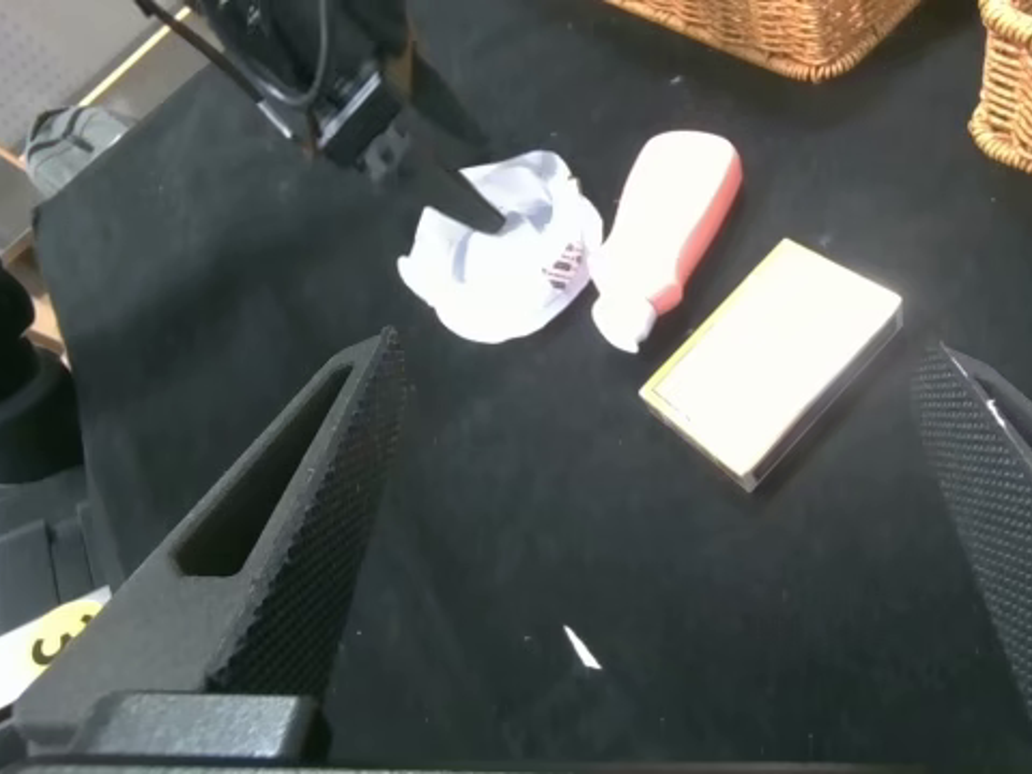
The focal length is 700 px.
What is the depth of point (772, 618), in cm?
25.3
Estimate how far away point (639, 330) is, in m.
0.32
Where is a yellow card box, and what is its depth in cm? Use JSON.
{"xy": [805, 323], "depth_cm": 28.5}
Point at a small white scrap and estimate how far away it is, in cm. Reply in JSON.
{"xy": [579, 648], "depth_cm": 27.6}
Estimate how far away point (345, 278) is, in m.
0.44
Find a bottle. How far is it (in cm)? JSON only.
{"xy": [684, 175], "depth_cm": 33.4}
